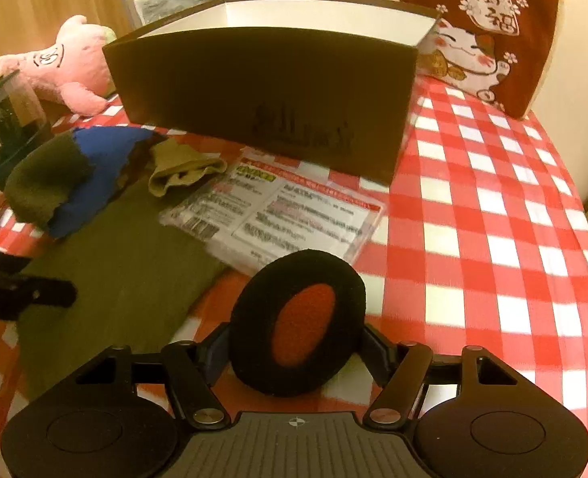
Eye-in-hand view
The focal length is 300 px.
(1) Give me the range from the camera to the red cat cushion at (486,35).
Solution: 266 millimetres
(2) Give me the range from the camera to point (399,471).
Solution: 38 millimetres
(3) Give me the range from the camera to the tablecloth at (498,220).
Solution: 211 millimetres
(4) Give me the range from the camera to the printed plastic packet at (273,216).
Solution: 217 millimetres
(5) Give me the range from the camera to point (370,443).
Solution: 47 millimetres
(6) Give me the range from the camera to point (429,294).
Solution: 177 millimetres
